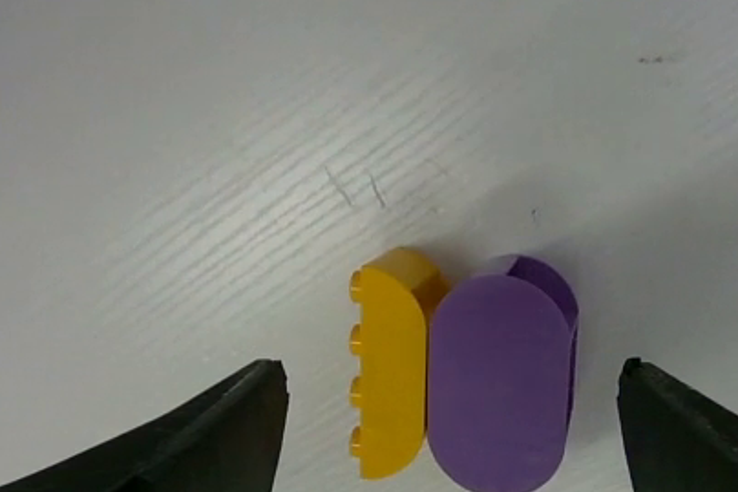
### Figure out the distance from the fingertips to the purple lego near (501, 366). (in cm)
Close to 4.4 centimetres.

